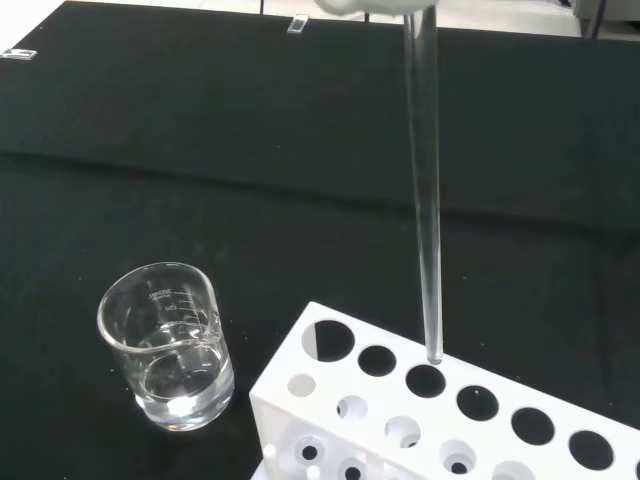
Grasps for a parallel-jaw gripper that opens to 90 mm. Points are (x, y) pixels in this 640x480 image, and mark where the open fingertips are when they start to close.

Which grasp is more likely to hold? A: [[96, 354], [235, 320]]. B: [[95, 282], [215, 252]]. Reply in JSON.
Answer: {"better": "A", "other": "misses"}

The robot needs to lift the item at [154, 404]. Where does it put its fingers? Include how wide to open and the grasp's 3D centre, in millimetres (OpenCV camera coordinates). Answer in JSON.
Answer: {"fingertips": [[94, 361], [234, 305]], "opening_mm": 90, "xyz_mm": [-98, 58, 383]}

